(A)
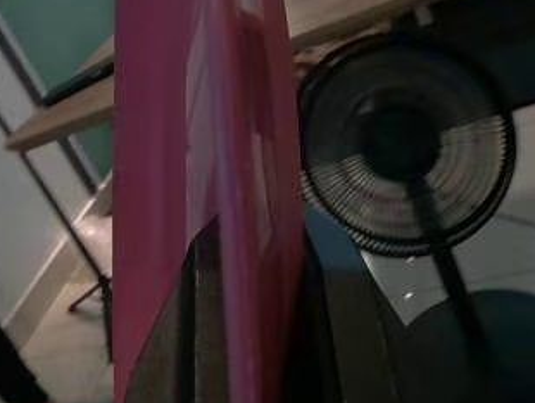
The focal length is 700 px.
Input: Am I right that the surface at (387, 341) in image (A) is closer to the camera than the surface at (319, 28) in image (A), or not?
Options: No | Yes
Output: Yes
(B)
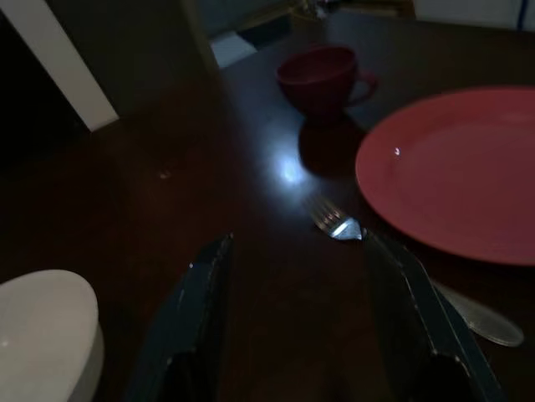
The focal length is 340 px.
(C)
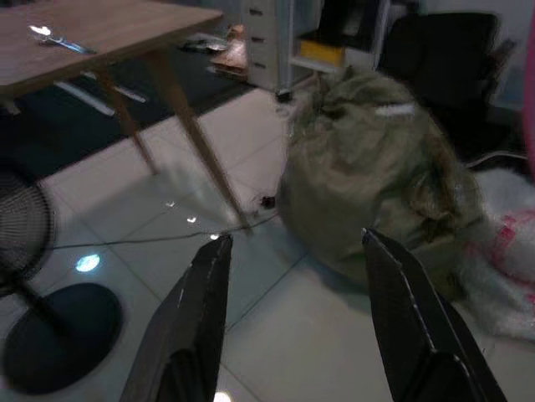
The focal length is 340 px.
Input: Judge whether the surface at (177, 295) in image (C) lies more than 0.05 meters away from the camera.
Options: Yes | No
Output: Yes
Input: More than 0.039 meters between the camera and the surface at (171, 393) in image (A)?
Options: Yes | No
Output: Yes
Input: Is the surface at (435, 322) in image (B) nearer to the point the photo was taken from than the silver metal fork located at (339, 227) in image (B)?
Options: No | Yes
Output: Yes
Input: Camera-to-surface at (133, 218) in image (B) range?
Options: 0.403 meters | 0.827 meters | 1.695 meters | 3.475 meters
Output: 0.403 meters
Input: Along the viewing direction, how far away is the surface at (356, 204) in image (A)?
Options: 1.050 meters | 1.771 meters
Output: 1.050 meters
